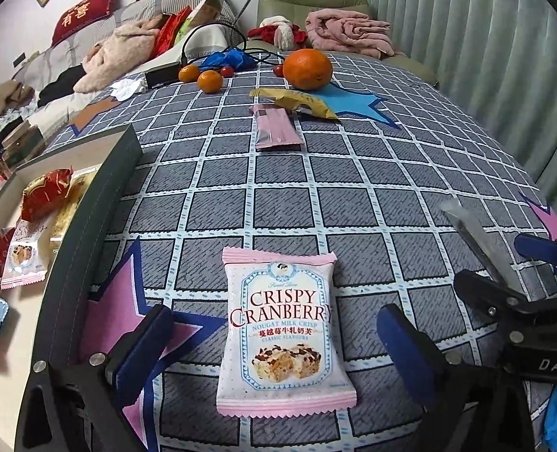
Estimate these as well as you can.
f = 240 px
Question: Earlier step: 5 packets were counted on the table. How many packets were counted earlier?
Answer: 5 packets

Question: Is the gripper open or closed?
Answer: Open

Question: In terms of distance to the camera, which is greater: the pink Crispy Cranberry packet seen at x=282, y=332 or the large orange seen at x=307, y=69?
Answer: large orange

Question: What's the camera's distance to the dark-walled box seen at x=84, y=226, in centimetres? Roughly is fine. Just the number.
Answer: 11

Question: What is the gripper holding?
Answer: Nothing

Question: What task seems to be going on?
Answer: Collecting snack packets into a box

